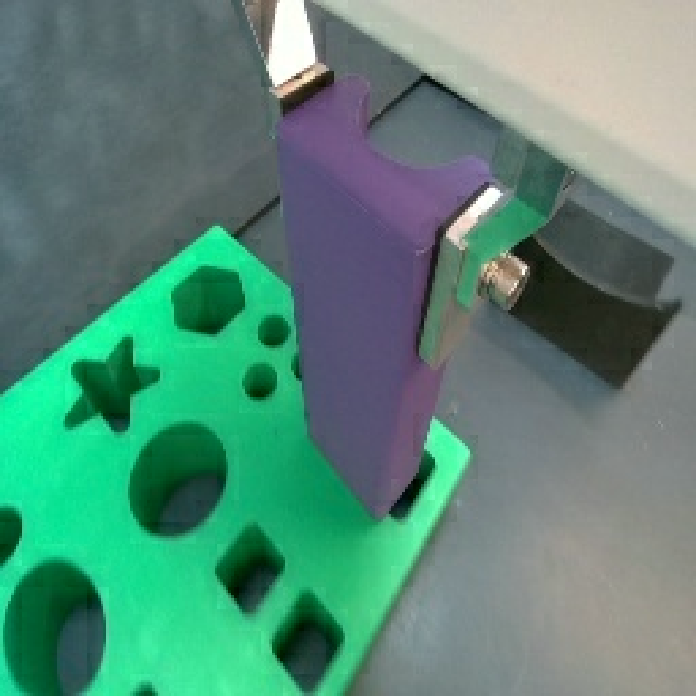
The camera depth at the point at x=642, y=343 is 31 centimeters.
Measured in 3D, the distance from the point at x=583, y=316 to the point at x=227, y=39 is 36 centimeters.
The z-distance from the camera to the point at x=583, y=316 is 33 centimeters.
distance from the point at x=259, y=112 to the point at x=420, y=580 is roughly 34 centimeters
